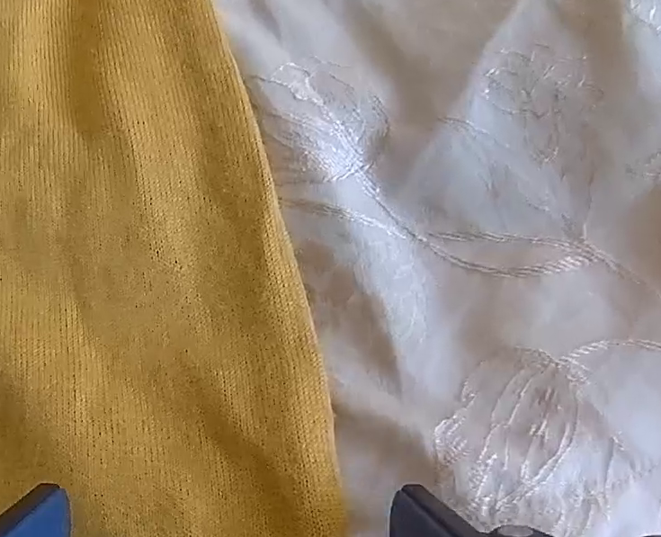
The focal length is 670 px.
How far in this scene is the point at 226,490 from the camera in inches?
6.26

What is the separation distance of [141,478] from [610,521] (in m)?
0.124

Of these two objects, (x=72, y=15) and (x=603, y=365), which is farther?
(x=72, y=15)

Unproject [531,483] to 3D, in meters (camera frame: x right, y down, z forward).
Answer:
(0.053, 0.053, 0.160)

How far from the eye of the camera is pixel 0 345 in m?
0.168

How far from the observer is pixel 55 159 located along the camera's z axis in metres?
0.187

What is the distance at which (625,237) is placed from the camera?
177 millimetres

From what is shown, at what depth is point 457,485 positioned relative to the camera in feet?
0.526

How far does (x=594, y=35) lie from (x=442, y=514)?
0.486 ft

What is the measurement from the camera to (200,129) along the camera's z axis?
191 millimetres

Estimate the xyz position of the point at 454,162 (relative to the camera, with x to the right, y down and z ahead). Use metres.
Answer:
(0.036, -0.030, 0.187)

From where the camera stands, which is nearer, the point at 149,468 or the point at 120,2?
the point at 149,468

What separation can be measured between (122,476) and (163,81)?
11.7 centimetres

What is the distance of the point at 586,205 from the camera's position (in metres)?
0.180

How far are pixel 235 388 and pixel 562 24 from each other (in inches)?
5.71

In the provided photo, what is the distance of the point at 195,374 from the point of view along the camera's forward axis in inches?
6.68
